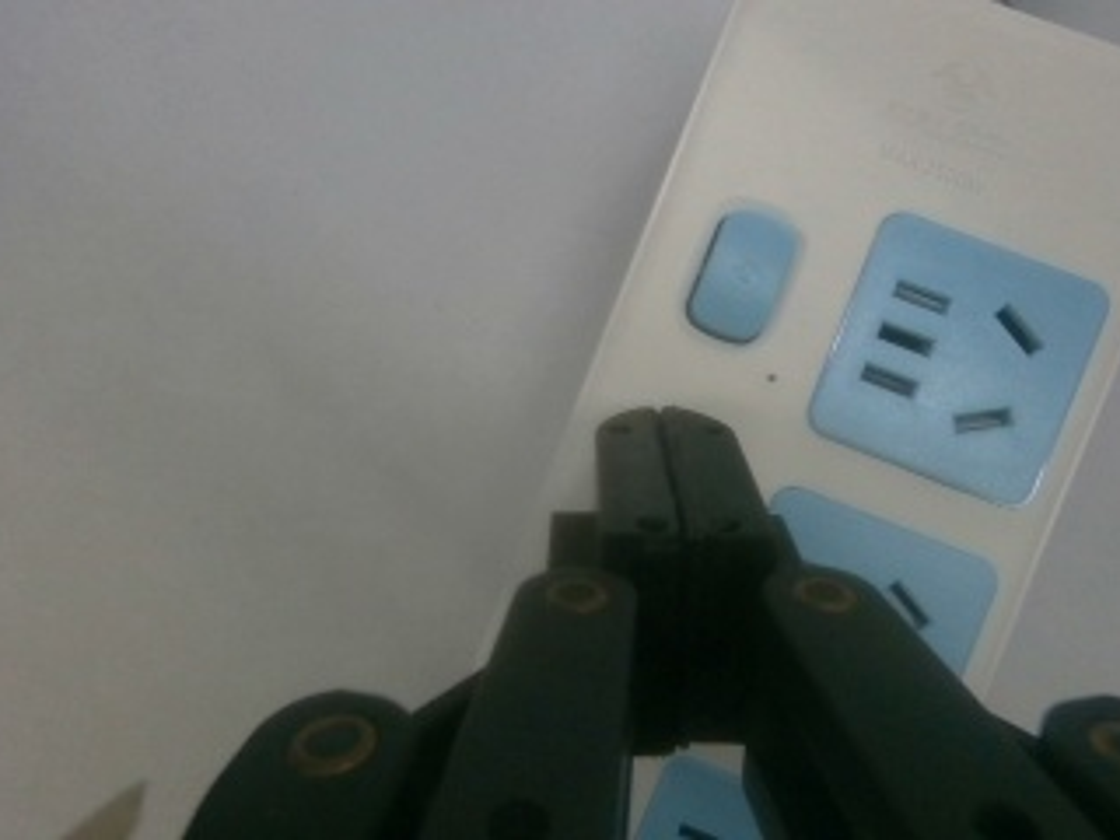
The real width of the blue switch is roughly 1.2cm.
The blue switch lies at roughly 11.0cm from the camera.
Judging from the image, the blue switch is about 2.0cm long.
